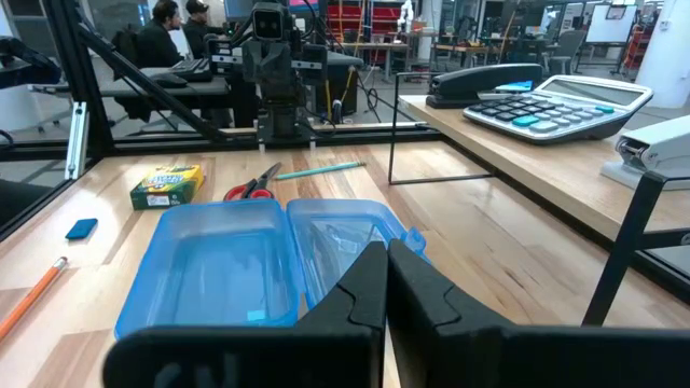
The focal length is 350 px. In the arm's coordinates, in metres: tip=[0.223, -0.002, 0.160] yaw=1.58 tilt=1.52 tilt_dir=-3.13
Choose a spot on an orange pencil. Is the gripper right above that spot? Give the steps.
Orange pencil: pixel (19, 310)
Where the gripper would land: below the picture
Gap right in the picture ~ -0.313 m
Gap up in the picture ~ 0.151 m
Picture right, in the arm's axes = (cos(yaw), sin(yaw)) = (cos(1.58), sin(1.58)) = (-0.009, 1.000)
Picture up, in the arm's axes = (-sin(yaw), cos(yaw)) = (-1.000, -0.009)
Move = gap right * picture right + gap up * picture up = -0.313 * (-0.009, 1.000) + 0.151 * (-1.000, -0.009) = (-0.148, -0.314) m
Target = tip + move = (0.223, -0.002) + (-0.148, -0.314) = (0.075, -0.316) m
Length of the move = sqrt((-0.148)**2 + (-0.314)**2) = 0.347 m
Lined up (within 0.02 m)? 0.347 >= 0.02, so no
